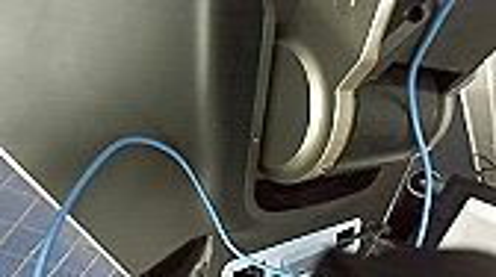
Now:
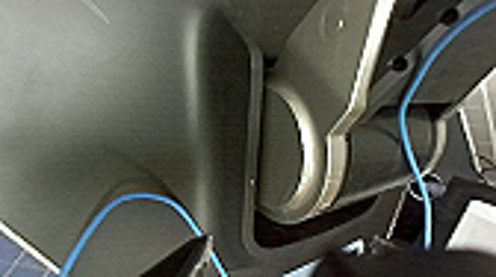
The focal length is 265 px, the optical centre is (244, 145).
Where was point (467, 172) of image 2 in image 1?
[467, 171]
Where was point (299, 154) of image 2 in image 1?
[306, 108]
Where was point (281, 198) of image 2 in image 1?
[284, 156]
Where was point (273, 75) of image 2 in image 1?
[284, 31]
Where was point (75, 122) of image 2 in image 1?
[85, 61]
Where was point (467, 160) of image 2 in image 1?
[468, 160]
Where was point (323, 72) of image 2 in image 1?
[336, 23]
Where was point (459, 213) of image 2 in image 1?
[456, 210]
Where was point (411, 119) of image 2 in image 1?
[420, 90]
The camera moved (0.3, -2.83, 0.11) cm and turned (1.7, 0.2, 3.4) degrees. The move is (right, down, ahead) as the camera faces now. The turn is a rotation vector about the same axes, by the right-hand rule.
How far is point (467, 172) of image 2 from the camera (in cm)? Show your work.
Match in image 1: (467, 171)
Lens distortion: small
Without the rotation = (467, 171) rotated by (-1.7, -0.2, -3.4) degrees = (467, 166)
Parallax in y = 166 - 172 = -6 px, too small to triangulate
Estimated depth ~ 146.8 cm
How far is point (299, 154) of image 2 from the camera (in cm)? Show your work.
Match in image 1: (306, 108)
Lens distortion: small
Without the rotation = (306, 108) rotated by (-1.7, -0.2, -3.4) degrees = (303, 112)
Parallax in y = 112 - 154 = -42 px
Pixels from centre = 112 - 145 = -33 px
Depth = (focal length * move down - pixels from centre * move ahead) / parallax = (265 * (-2.83) - (-33) * 0.11) / (-42) = (-749.95 - (-3.63)) / (-42) = -746.32 / (-42) = 17.8 cm
